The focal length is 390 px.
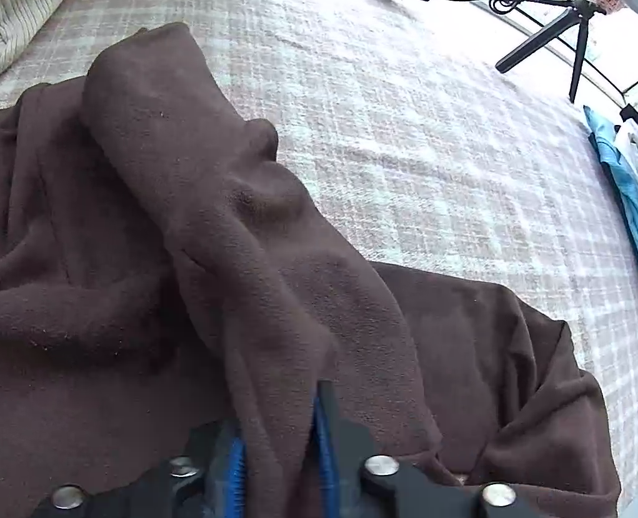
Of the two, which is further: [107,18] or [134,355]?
[107,18]

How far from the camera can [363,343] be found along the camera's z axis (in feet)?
0.399

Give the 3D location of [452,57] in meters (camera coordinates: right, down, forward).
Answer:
(0.161, -0.239, 0.392)

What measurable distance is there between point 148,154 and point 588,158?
0.622m

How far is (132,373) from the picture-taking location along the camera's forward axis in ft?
0.423

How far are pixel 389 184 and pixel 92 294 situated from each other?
7.95 inches

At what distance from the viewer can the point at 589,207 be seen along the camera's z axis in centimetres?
41.5

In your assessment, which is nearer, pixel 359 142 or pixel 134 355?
pixel 134 355

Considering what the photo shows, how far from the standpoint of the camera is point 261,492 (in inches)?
3.06

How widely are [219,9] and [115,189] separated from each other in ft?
0.711

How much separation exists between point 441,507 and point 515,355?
7.02 inches

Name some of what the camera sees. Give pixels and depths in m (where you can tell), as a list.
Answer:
- tripod [581, 17]
- plaid-covered bed [415, 130]: 0.299 m
- brown fleece garment [7, 305]: 0.103 m

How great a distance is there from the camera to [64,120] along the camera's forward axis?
145mm

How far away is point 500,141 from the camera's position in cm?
36.0

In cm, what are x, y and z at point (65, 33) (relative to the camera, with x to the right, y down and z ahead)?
(-17.5, -16.8, 19.5)

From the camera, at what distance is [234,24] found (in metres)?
0.265

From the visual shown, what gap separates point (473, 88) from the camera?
381 mm

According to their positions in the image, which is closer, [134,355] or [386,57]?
[134,355]
